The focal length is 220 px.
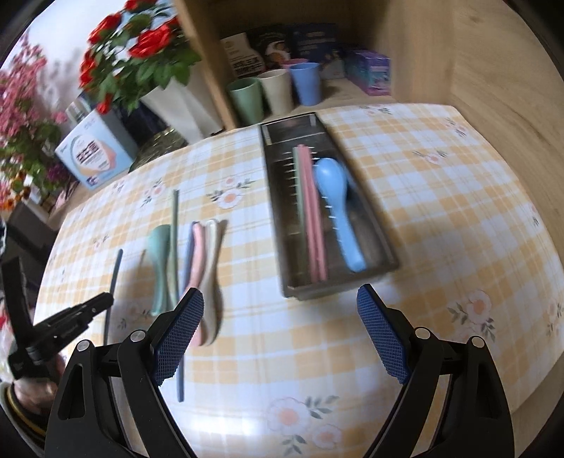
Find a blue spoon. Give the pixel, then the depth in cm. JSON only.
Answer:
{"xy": [338, 204], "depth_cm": 22.4}

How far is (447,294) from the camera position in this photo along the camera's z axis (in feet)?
0.524

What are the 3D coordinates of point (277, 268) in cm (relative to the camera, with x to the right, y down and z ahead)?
(0.0, 3.5, 22.2)

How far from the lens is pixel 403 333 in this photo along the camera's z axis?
0.222 feet

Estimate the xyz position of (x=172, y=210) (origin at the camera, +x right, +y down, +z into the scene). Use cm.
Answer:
(-16.7, -3.8, 31.5)

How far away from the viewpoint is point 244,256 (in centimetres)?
23.9

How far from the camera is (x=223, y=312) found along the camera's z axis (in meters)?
0.207

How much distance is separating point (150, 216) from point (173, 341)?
1.026ft

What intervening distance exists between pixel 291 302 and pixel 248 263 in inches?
2.57

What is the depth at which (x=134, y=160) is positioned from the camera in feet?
1.781

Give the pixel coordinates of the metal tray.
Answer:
(338,287)

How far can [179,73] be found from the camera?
260 millimetres

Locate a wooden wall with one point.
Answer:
(494, 63)

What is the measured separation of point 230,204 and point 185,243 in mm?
81

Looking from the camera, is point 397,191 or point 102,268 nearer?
point 397,191

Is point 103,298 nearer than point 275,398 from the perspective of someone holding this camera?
No

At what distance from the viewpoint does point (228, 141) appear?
39.1cm

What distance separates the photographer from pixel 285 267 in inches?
6.85

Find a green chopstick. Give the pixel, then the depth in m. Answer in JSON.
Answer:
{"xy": [298, 183], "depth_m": 0.273}

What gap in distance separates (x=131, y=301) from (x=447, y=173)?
1.581 feet

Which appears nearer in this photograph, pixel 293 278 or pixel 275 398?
pixel 275 398
